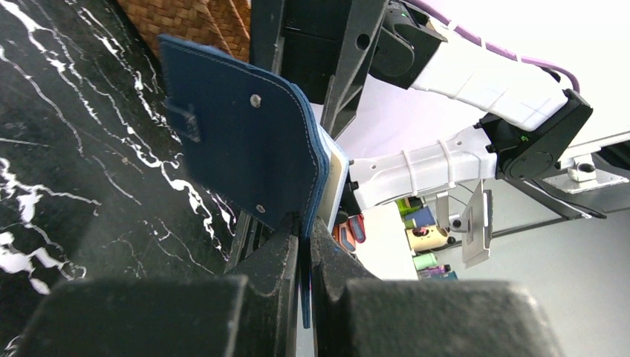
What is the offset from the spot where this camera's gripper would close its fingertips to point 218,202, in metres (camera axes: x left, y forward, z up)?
(0.108, 0.240, -0.008)

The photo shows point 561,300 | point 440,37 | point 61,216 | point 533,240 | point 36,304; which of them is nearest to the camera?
point 36,304

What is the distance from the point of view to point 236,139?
0.161 metres

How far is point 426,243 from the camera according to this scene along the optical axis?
9.642 ft

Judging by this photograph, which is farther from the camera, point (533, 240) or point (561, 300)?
point (533, 240)

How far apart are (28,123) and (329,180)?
20.0cm

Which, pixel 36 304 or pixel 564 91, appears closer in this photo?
pixel 36 304

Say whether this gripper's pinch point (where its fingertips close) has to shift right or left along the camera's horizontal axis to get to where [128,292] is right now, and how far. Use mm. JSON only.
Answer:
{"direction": "left", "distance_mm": 16}

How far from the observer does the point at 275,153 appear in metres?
0.146

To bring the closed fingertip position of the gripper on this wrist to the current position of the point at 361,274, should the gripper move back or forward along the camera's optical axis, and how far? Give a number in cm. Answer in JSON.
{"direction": "back", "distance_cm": 6.9}

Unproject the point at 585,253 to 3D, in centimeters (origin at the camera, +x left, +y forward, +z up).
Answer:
(-233.4, 268.1, -60.5)

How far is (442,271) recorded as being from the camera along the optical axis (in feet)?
9.509

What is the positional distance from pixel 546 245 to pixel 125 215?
341.6 centimetres

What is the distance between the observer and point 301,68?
21.4cm

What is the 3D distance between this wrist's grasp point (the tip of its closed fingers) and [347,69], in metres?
0.094

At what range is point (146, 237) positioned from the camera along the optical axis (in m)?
0.267

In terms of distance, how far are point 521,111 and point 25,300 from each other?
0.464 m

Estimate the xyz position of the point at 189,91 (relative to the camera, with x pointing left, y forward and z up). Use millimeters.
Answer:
(64, 172, 48)

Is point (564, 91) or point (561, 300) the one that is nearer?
point (564, 91)

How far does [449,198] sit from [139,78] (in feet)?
2.668

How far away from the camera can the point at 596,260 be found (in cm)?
263.0

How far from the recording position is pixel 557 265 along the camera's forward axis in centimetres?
268.1

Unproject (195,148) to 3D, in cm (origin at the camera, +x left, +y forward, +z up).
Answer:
(6.5, 18.3, 1.9)

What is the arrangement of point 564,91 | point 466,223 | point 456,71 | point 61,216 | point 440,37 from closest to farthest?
point 61,216 → point 440,37 → point 456,71 → point 564,91 → point 466,223

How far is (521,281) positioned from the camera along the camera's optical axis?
2.680m

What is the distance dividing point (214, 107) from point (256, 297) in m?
0.140

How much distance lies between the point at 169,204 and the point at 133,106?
3.81 inches
